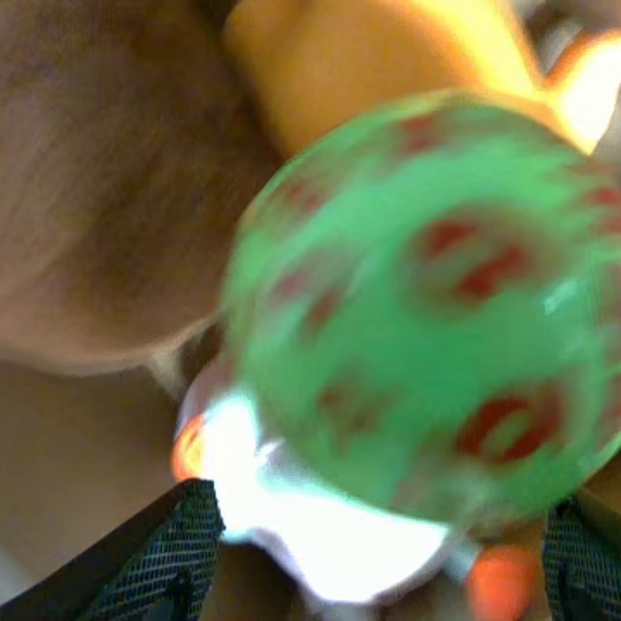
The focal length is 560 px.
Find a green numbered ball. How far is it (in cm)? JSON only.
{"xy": [452, 285], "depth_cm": 6.9}
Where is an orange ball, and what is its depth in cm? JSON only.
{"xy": [501, 580], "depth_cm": 11.1}
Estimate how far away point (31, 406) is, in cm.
15.8
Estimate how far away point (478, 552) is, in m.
0.119
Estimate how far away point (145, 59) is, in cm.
11.7
